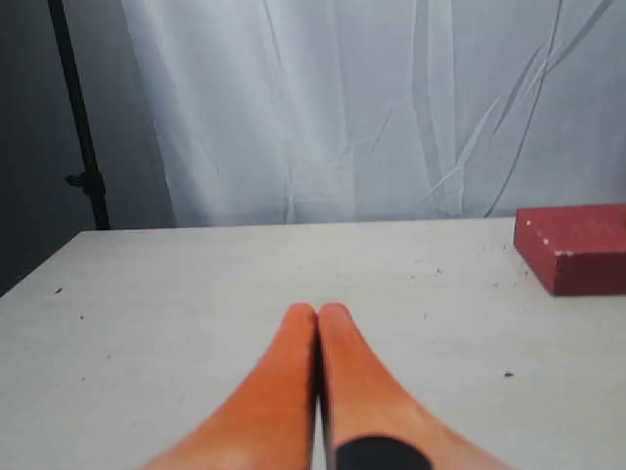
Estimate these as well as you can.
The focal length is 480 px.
- depth order the spot at <344, 329> vs the black stand seen at <79, 128> - farther: The black stand seen at <79, 128>.
- depth order the spot at <436, 346> vs the spot at <234, 146> - farther: The spot at <234, 146>.
- depth order the spot at <136, 242> vs the spot at <67, 221> - farther: The spot at <67, 221>.
- measured distance the black stand seen at <79, 128> to the spot at <67, 221>: 18.6 cm.
- distance between the spot at <344, 329> and the spot at <397, 248>: 52.4 cm.
- the spot at <397, 248> depth: 61.3 cm.
